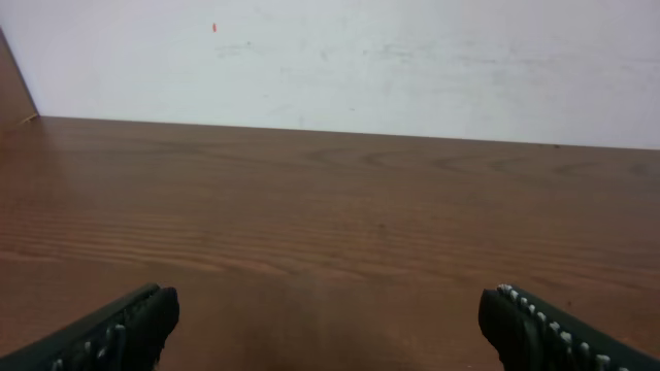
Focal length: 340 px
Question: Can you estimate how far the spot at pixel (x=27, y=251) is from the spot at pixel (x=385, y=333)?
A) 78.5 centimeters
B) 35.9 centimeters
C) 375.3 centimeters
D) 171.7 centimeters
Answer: B) 35.9 centimeters

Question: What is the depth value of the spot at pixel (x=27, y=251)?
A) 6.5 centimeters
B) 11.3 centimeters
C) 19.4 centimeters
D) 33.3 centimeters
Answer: D) 33.3 centimeters

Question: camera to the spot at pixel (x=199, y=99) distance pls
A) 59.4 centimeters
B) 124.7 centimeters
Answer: A) 59.4 centimeters

